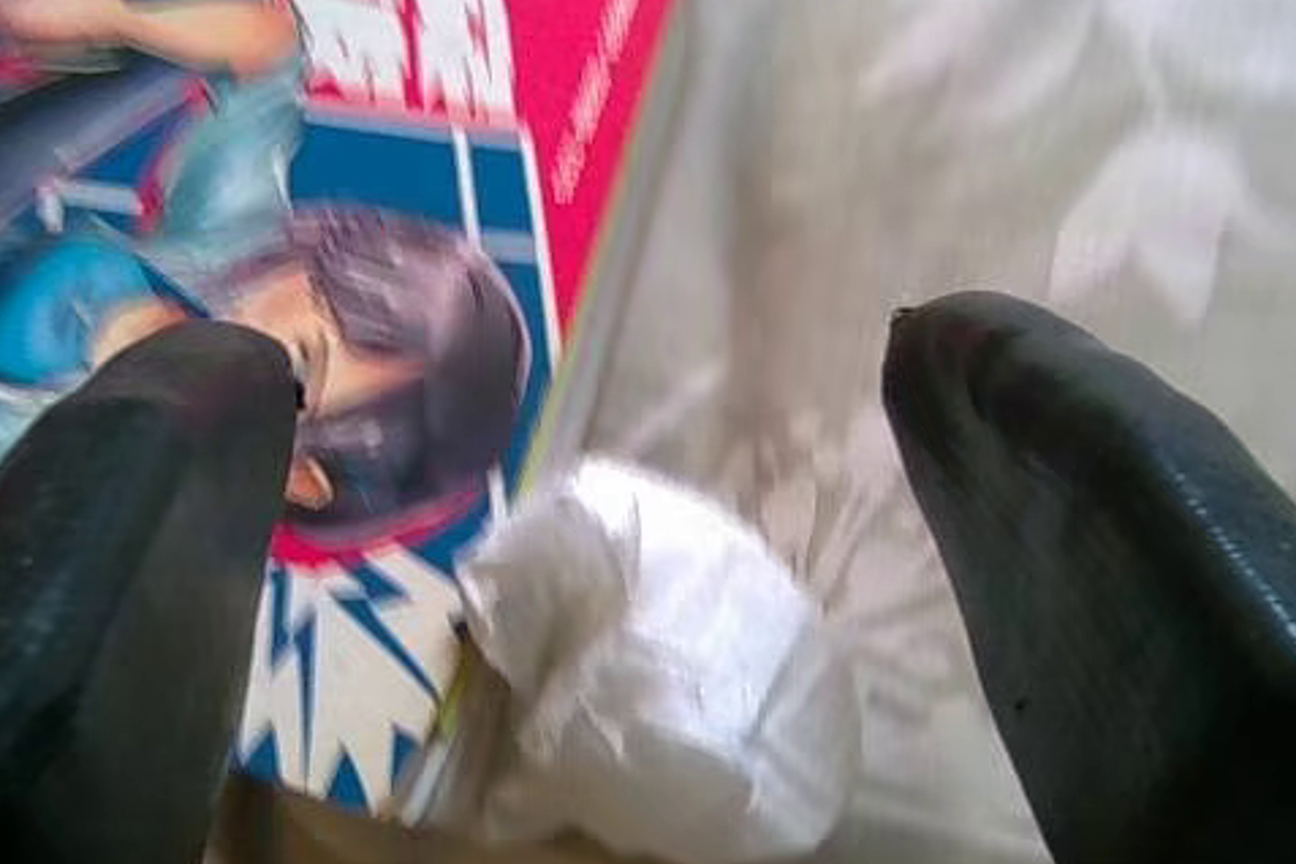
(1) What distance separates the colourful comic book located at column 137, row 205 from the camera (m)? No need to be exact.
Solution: 0.17 m.
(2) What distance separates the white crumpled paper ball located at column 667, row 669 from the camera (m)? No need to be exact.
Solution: 0.12 m.
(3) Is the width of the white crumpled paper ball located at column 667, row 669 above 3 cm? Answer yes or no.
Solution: Yes.
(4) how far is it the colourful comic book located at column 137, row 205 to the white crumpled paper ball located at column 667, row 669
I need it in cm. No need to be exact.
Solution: 12 cm.
